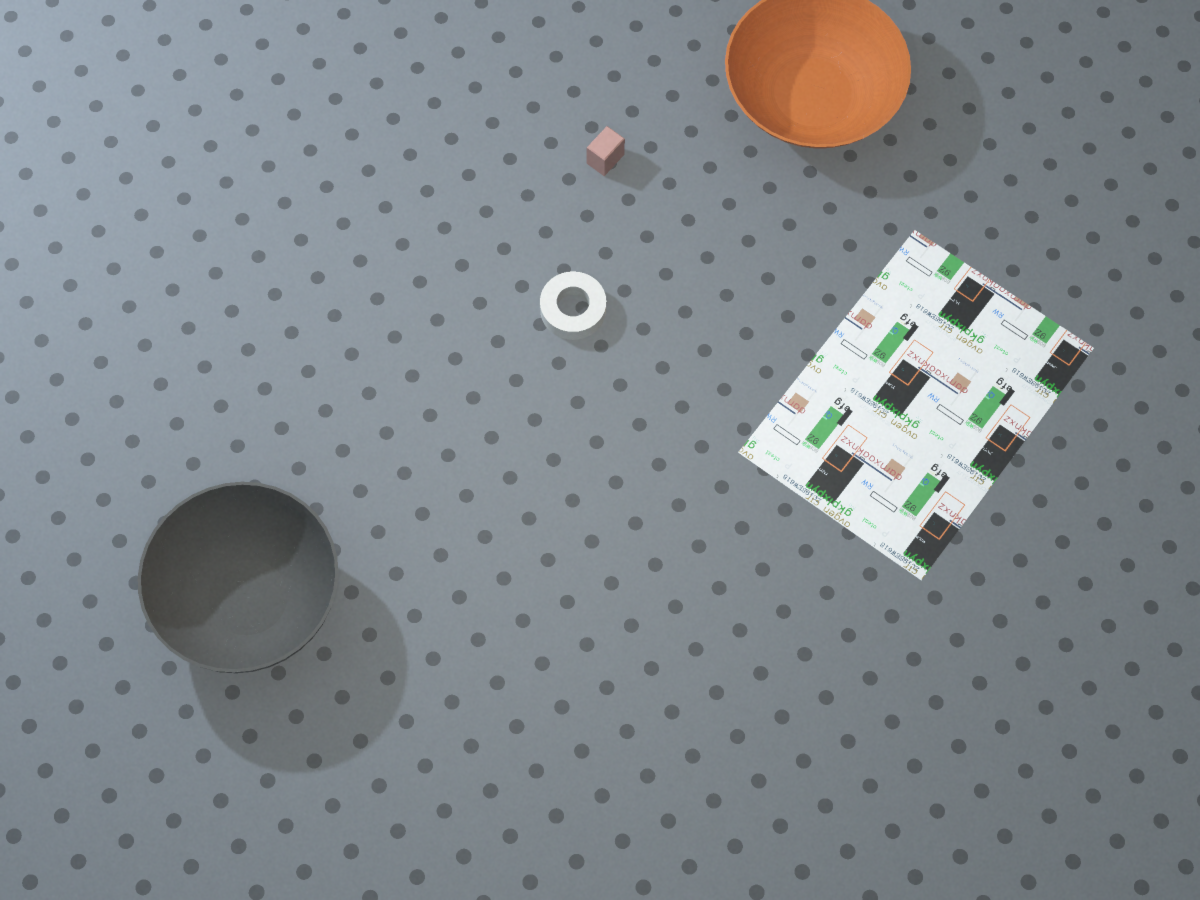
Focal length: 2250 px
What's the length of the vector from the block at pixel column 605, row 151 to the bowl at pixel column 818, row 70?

0.25 meters

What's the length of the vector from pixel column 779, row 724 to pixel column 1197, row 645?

0.39 meters

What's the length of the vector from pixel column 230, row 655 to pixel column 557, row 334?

0.44 meters

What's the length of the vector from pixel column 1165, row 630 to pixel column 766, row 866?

0.43 meters

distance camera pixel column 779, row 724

2.04 meters

